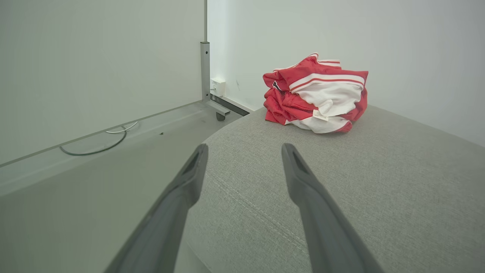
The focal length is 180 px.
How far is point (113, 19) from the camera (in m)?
0.52
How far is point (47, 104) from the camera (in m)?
0.49
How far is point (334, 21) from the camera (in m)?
0.62
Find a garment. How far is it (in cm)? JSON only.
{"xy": [318, 95], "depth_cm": 30.4}
